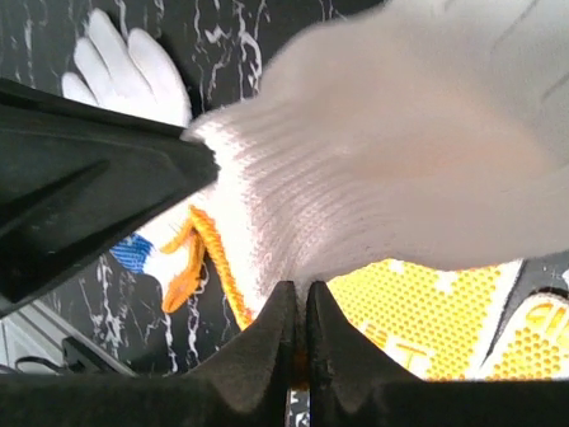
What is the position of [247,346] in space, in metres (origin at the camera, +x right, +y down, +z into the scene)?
(-0.007, 0.024, 0.092)

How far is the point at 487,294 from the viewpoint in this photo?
0.22m

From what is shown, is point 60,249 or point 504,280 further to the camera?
point 504,280

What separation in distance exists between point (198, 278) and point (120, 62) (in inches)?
6.95

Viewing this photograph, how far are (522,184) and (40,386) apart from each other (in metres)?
0.18

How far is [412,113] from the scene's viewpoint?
0.20 meters

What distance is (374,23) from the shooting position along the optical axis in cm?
22.1

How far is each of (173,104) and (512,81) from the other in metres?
0.23

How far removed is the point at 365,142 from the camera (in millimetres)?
184

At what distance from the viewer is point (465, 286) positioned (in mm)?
224

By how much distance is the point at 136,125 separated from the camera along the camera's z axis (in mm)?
169

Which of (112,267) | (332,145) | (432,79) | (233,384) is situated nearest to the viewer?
(233,384)

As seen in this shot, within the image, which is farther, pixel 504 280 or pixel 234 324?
pixel 234 324

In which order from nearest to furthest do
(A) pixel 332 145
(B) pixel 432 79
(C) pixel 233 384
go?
(C) pixel 233 384, (A) pixel 332 145, (B) pixel 432 79

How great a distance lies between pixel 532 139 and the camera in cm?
18.9

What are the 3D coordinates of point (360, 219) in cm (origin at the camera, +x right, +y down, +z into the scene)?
(2.4, 0.2, 15.6)

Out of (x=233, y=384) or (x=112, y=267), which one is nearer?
(x=233, y=384)

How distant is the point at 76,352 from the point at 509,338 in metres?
0.47

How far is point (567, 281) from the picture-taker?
7.85 inches

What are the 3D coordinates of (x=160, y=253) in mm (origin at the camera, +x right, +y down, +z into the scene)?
(-95, 31, 388)

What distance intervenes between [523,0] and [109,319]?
44.5cm

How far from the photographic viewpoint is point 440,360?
0.24 meters

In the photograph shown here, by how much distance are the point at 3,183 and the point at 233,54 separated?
18.8 centimetres
